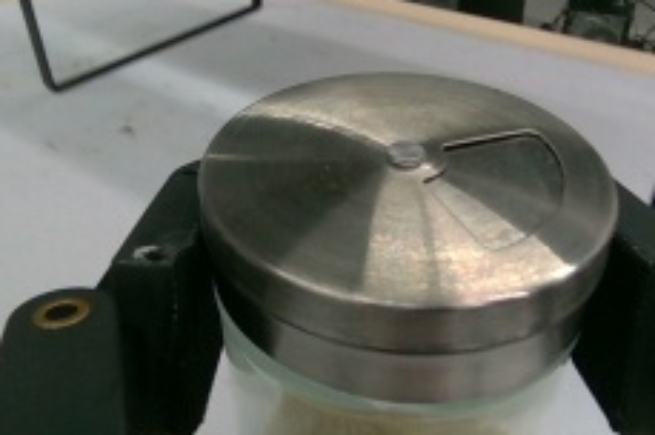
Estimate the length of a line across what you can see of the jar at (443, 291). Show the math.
Actual size ≈ 4.3 cm
Edge pixels: (218, 291), (590, 291)
Size in the image = 590 − 218 = 372 px
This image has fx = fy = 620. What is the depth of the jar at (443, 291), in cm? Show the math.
Distance = focal length × actual size / size in the image = 620 × 4.3 / 372 = 7.2 cm
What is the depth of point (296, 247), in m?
0.07
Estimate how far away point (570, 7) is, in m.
1.55
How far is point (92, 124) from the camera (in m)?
0.37
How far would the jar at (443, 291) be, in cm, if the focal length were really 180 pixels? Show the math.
Distance = focal length × actual size / size in the image = 180 × 4.3 / 372 = 2.1 cm
